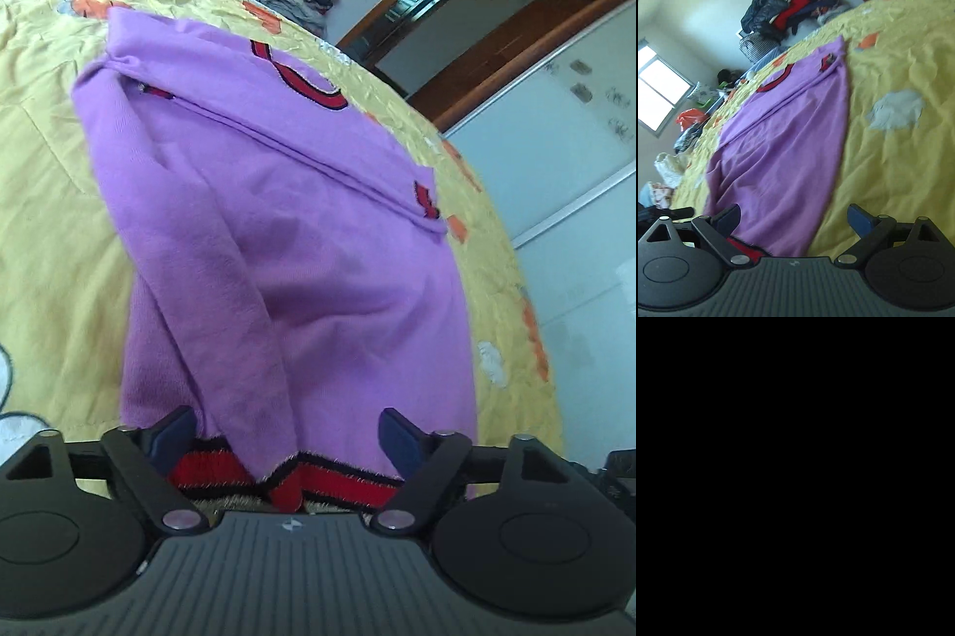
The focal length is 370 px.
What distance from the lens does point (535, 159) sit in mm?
1088

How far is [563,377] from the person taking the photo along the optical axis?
82.8cm

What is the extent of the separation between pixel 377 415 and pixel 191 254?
157mm

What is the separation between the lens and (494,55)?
1859 millimetres

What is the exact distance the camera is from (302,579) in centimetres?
4.5

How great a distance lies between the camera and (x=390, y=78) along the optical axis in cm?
352.0

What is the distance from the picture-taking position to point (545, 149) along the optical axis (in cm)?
106.0

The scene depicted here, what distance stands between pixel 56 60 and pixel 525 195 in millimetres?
1339

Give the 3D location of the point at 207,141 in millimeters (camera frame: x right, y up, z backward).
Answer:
(-83, 138, -251)

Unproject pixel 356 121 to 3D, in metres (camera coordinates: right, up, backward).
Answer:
(0.058, 0.279, -0.466)

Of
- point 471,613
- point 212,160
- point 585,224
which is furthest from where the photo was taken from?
point 585,224

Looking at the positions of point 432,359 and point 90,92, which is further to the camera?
point 432,359

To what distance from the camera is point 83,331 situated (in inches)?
5.70

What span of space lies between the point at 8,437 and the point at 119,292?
9.1cm

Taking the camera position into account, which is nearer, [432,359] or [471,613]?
[471,613]

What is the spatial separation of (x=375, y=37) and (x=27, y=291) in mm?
4598

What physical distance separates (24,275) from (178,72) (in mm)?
228

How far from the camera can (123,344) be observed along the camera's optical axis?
0.512 ft

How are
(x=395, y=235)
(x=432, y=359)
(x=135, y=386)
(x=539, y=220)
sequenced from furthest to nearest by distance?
(x=539, y=220)
(x=395, y=235)
(x=432, y=359)
(x=135, y=386)

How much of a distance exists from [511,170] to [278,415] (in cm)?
141.0

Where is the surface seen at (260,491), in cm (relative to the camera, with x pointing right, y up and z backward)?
(-2.4, -7.7, -14.8)

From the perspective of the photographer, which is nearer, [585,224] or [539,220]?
[585,224]

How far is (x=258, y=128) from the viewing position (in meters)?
0.291
